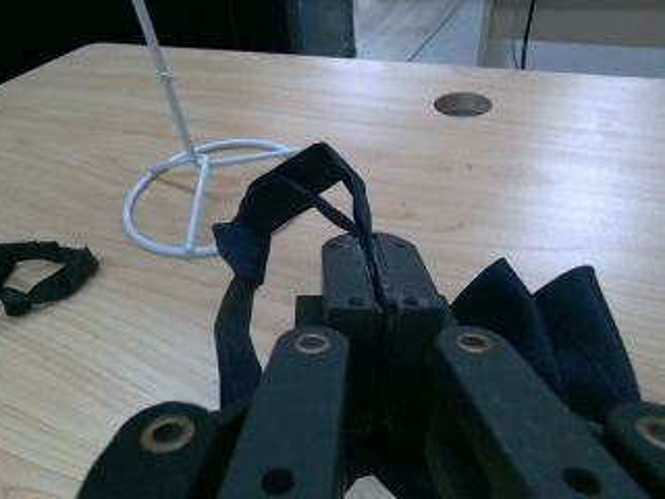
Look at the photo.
Query: Camera distance of point [289, 260]? Give it in cm.
Result: 26.9 centimeters.
Query: Point [476, 362] to point [171, 152], how far? Give it in cm.
Result: 36.2 centimeters.
Query: i need the depth for point [439, 208]
Give it in cm.
Result: 29.1 centimeters.
Query: How far from the camera would you say point [171, 152] is? Give it in cm.
Result: 37.8 centimeters.
Query: Are the camera and point [649, 86] separated by more than 90 centimeters? (Y/N)
Result: N.
Query: So how far away from us is point [429, 169] in this picture? Give it in cm.
Result: 32.5 centimeters.
Query: What's the camera depth reading for point [616, 57]? Give it in cm.
Result: 181.1 centimeters.
